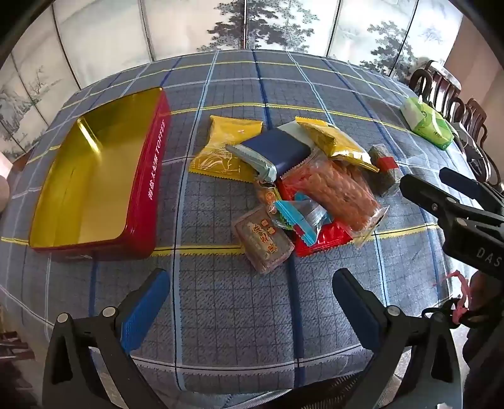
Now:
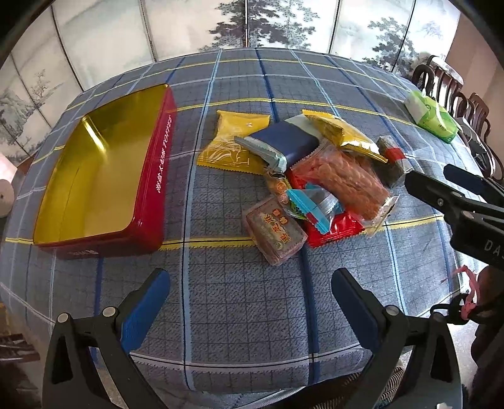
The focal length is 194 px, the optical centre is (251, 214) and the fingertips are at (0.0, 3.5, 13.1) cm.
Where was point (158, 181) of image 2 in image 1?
[151, 187]
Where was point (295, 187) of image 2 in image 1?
[284, 198]
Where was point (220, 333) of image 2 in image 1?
[209, 337]
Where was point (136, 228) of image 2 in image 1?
[128, 236]
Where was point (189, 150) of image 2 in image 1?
[181, 156]
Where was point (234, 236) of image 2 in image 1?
[224, 244]
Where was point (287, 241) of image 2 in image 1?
[274, 251]
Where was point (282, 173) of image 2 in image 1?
[272, 183]
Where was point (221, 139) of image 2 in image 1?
[213, 146]
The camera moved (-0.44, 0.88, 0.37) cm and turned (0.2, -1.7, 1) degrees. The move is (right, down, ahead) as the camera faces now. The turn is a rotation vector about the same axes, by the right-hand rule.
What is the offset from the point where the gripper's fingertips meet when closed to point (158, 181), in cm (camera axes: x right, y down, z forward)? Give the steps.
In image 1: (151, 187)
Lens distortion: too large to triangulate
Depth ~ 17.3 cm
Right of the camera ~ -9.0 cm
Down from the camera ~ -3.2 cm
Offset = (right, down, depth) - fingertips = (-9.0, -3.2, 17.3) - (0.0, 3.5, 13.1) = (-9.0, -6.7, 4.2) cm
Between the fingers? no
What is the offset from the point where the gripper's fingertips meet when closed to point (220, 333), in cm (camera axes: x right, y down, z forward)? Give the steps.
In image 1: (209, 337)
Lens distortion: too large to triangulate
Depth ~ 13.2 cm
Right of the camera ~ -2.4 cm
Down from the camera ~ 9.5 cm
Offset = (right, down, depth) - fingertips = (-2.4, 9.5, 13.2) - (0.0, 3.5, 13.1) = (-2.4, 6.0, 0.1) cm
Between the fingers? no
